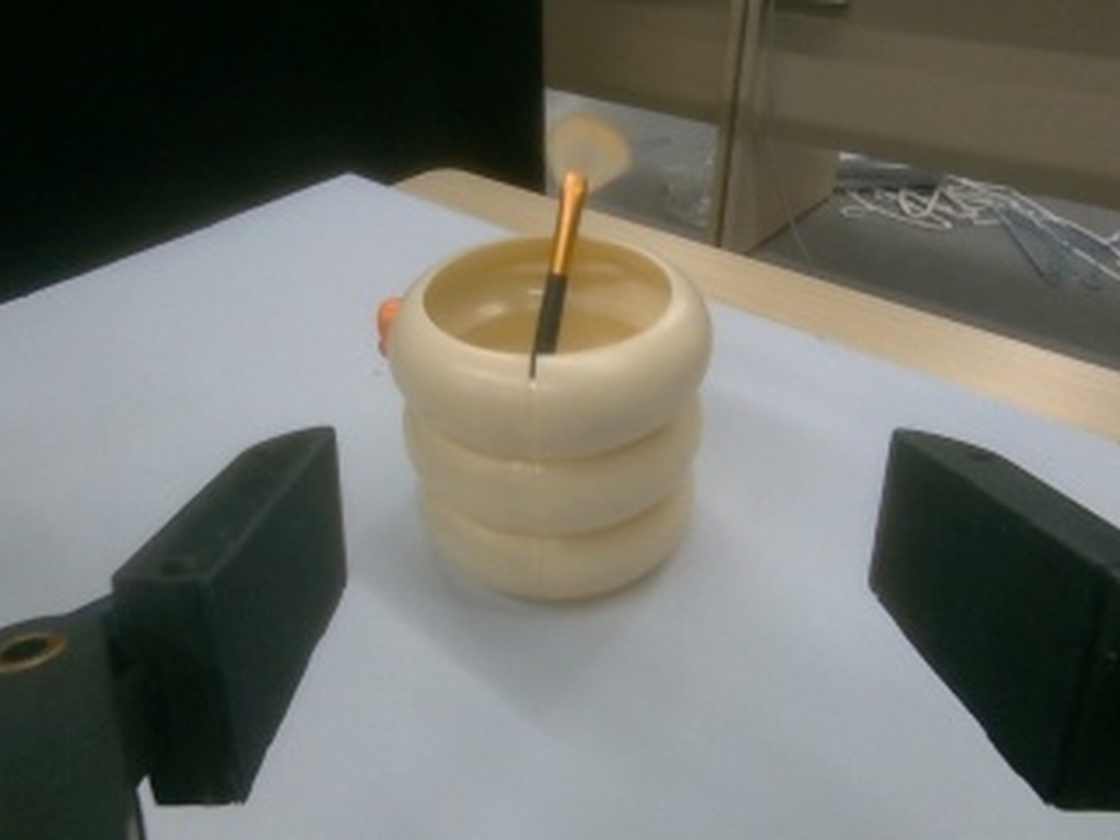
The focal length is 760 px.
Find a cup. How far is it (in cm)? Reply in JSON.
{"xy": [551, 456], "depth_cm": 22.0}
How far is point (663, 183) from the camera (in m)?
2.23
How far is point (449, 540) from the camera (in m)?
0.26
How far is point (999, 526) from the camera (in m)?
0.08
